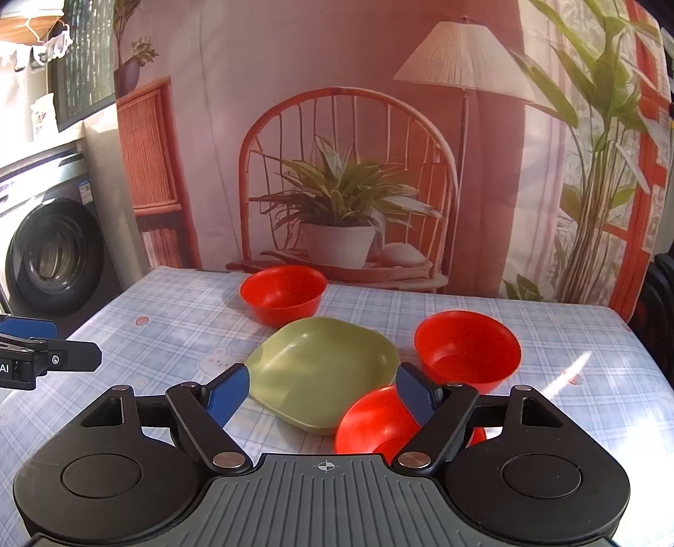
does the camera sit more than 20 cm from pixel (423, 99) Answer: yes
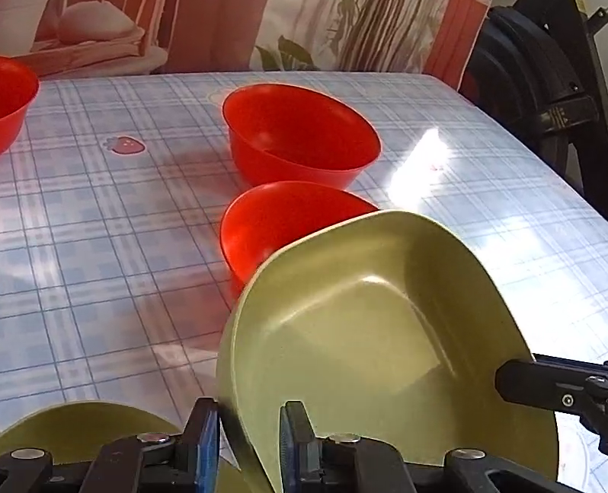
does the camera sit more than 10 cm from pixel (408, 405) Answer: yes
